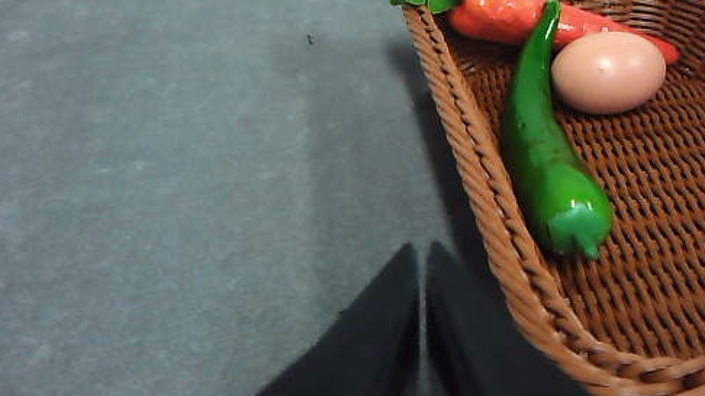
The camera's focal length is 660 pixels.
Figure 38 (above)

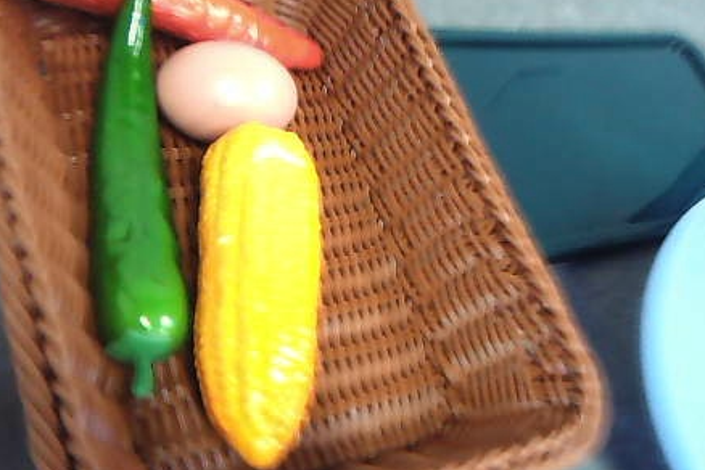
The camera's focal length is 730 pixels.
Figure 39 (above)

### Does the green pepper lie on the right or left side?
left

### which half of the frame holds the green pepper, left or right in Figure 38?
right

